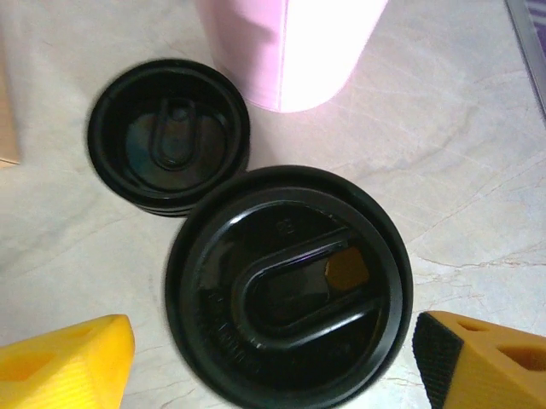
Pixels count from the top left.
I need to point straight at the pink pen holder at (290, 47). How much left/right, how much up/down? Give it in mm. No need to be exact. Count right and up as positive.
(8, 70)
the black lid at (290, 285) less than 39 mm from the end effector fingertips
Yep
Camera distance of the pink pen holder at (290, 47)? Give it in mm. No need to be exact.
148
